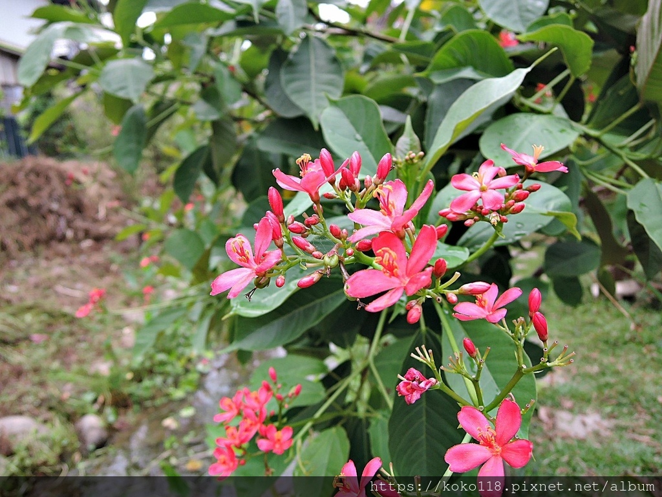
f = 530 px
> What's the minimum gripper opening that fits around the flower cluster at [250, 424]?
around 57 millimeters
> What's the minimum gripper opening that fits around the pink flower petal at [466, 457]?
around 8 millimeters
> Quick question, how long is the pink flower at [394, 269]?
around 29 millimeters
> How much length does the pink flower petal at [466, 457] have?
around 14 millimeters
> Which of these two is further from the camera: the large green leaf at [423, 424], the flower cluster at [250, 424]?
the flower cluster
